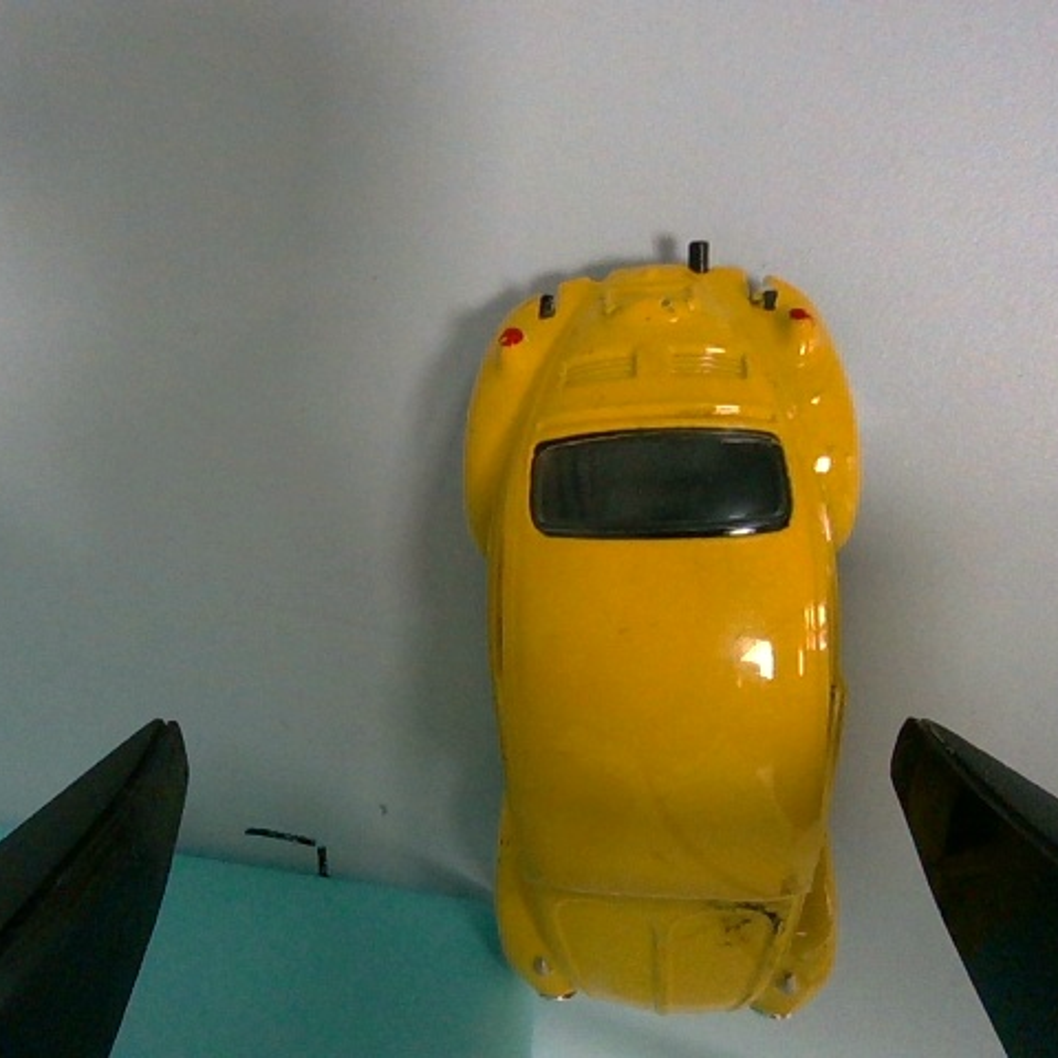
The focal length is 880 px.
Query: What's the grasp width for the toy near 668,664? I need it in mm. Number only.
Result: 34
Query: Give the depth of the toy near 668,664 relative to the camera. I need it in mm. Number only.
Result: 82
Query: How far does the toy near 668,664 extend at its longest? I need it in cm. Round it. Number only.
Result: 8
